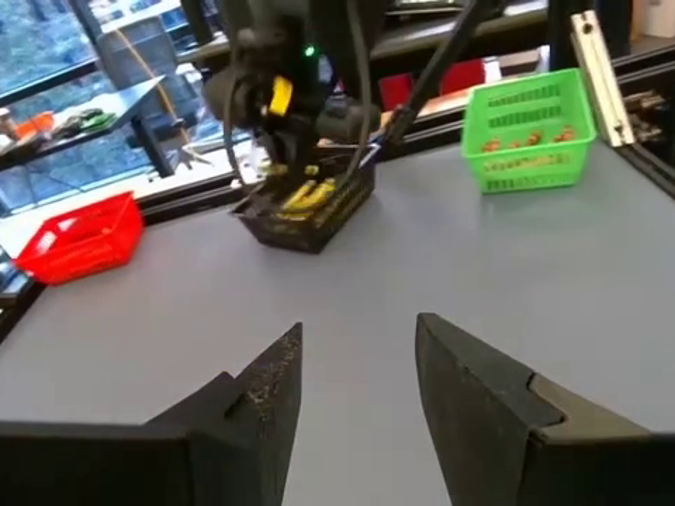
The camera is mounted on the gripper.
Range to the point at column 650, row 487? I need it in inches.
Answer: About 1.6 inches.
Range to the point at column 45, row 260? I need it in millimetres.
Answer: About 573 millimetres.
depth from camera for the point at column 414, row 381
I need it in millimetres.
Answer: About 328 millimetres.
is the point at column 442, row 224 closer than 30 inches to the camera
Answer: Yep.
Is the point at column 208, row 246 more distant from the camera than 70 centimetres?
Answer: Nope.
